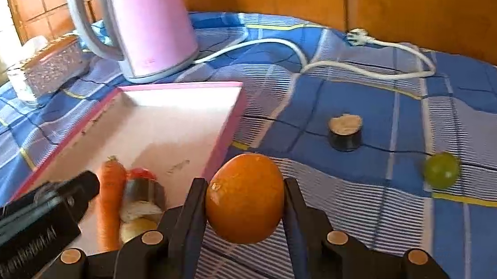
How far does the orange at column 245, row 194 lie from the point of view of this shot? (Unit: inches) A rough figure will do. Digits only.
4

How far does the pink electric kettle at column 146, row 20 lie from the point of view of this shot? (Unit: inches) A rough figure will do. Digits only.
15

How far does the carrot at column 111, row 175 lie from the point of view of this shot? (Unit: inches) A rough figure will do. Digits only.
8

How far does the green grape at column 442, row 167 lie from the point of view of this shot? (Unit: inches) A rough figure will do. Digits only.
7

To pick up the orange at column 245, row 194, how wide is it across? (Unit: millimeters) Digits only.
32

